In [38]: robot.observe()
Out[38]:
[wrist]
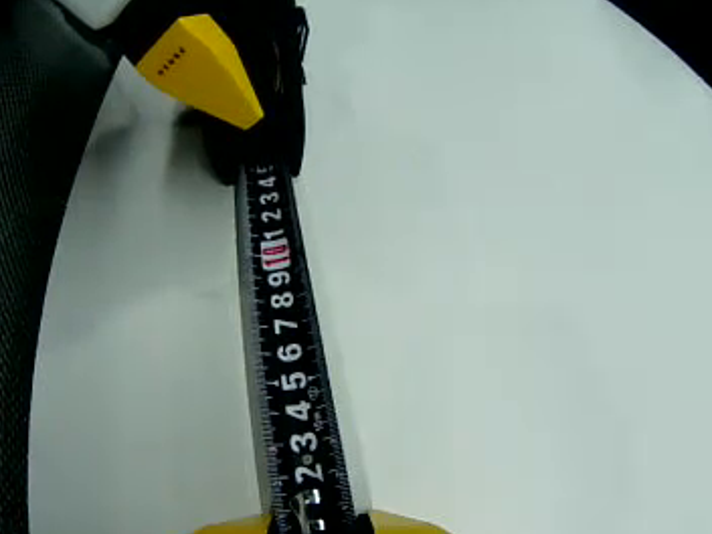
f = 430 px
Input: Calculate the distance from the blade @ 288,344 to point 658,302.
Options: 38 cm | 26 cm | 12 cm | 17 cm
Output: 17 cm
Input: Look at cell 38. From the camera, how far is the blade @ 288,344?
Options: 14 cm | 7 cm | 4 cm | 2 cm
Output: 14 cm
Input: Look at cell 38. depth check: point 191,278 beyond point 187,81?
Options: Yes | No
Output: Yes
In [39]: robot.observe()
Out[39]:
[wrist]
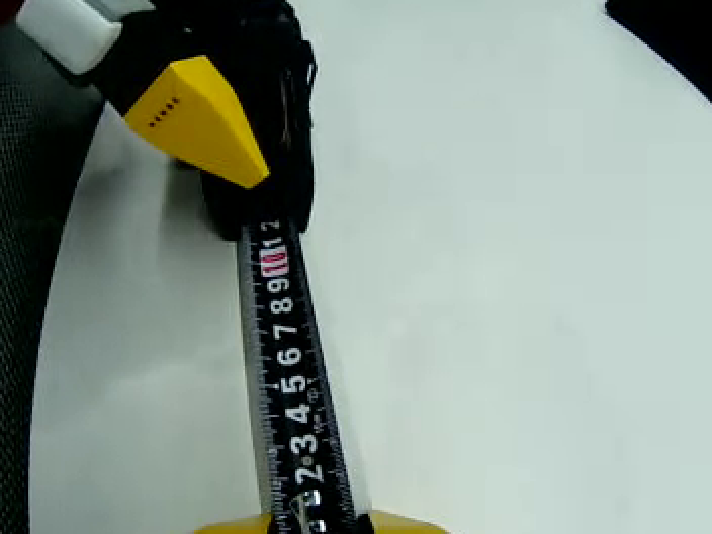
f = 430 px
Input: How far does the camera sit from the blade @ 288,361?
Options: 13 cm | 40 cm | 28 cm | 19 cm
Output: 13 cm
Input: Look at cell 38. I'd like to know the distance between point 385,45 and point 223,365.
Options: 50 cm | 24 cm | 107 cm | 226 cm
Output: 24 cm
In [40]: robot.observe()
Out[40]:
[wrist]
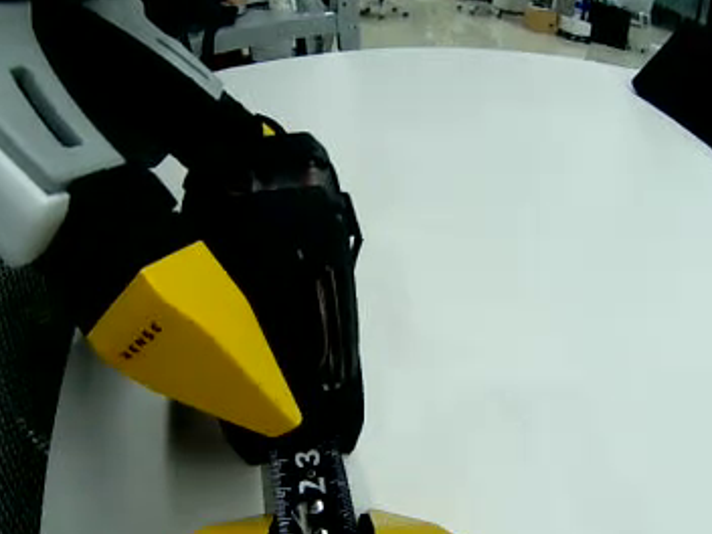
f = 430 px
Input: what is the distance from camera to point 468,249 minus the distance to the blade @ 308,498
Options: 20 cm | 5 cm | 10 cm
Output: 10 cm
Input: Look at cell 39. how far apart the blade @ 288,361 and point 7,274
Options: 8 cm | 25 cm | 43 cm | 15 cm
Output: 15 cm
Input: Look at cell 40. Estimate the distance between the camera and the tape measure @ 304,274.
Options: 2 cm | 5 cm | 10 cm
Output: 10 cm
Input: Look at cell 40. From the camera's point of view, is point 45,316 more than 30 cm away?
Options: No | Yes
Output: No
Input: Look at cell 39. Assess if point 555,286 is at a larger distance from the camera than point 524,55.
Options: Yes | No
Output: No
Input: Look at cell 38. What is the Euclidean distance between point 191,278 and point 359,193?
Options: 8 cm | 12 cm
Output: 8 cm
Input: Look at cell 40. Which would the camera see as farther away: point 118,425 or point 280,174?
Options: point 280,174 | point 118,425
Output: point 118,425
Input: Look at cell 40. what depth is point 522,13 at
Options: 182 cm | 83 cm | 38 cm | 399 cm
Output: 399 cm
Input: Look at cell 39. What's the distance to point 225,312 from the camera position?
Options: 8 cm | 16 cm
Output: 16 cm
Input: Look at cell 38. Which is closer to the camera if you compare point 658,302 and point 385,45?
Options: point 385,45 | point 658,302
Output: point 658,302
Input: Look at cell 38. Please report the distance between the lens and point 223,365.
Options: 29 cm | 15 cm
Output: 15 cm
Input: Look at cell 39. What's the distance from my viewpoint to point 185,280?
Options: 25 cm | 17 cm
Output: 17 cm
